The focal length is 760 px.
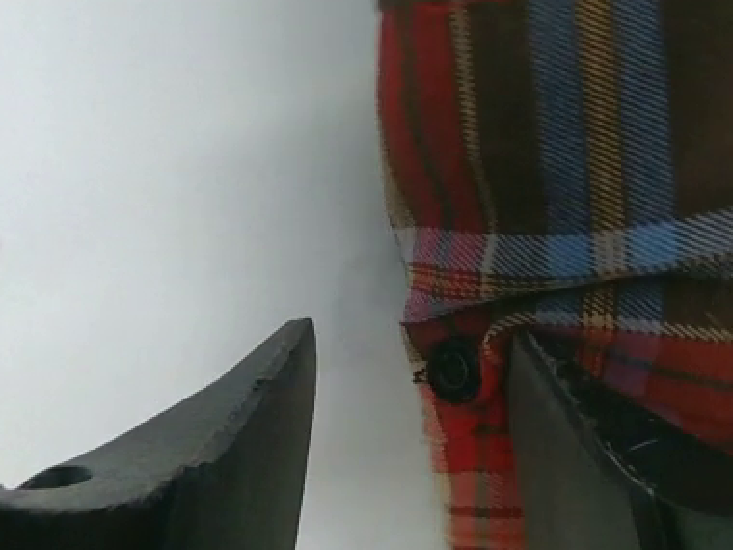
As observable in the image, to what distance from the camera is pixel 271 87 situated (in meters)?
0.170

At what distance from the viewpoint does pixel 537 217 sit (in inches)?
5.22

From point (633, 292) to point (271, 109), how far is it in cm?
8.9

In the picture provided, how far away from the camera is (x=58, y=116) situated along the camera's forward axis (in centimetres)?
17.1

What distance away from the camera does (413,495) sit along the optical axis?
0.188 metres

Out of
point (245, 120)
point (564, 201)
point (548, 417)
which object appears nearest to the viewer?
point (548, 417)

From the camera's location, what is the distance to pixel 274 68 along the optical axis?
0.169 metres

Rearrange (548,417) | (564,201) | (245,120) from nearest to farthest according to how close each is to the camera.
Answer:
(548,417)
(564,201)
(245,120)

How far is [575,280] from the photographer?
0.437ft

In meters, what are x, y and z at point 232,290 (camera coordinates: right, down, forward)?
(-0.031, 0.003, 0.179)

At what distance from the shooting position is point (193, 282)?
0.179 metres

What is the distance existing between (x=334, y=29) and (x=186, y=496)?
12.2cm

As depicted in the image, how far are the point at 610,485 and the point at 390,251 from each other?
10.7 cm

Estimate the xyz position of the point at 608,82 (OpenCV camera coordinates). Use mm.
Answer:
(41, -33, 125)

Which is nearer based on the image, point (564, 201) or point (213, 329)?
point (564, 201)

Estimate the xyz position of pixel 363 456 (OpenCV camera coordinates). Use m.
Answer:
(-0.001, 0.043, 0.186)

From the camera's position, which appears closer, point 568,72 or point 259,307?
point 568,72

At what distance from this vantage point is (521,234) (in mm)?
134

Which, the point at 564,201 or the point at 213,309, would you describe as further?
the point at 213,309

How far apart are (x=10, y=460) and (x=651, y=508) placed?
0.543 ft

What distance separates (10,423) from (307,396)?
8.7cm

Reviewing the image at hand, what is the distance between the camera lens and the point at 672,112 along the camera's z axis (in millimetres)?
124

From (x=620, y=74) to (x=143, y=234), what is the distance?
0.110m
